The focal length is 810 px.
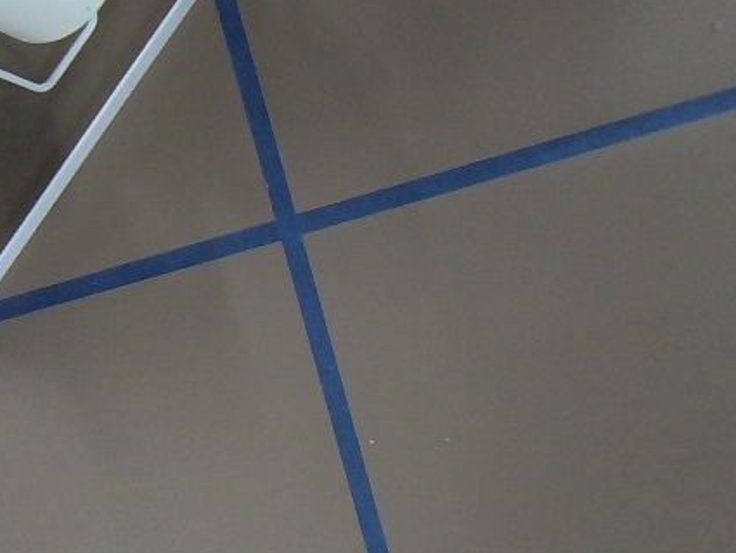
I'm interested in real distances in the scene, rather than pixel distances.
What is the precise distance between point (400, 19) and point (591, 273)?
5.60 inches

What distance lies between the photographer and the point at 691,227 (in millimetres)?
370

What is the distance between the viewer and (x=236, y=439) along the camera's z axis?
0.371 metres

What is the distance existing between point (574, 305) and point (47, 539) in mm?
270

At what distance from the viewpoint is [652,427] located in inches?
14.56

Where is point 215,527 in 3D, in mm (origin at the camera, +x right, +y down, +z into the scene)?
(-72, 118, 370)

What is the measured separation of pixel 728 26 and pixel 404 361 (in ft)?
0.672

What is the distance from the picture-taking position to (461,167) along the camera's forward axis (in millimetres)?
371

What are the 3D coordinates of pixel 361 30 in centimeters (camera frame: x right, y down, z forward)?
(-0.3, -11.0, 37.2)

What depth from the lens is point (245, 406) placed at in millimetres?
371

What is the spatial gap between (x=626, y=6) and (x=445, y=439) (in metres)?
0.209

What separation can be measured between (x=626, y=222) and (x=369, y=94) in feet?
0.422

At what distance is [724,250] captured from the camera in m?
0.370

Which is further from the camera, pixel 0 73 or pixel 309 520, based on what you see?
pixel 309 520

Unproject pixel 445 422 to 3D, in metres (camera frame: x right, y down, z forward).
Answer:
(0.036, 0.067, 0.371)

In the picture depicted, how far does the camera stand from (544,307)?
1.215 feet

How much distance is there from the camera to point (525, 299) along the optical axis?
1.216 ft

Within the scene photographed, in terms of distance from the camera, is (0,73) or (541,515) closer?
(0,73)

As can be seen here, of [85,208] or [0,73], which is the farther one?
[85,208]

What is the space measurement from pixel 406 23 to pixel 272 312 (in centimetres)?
14.4

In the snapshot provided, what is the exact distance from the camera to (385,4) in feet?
1.219
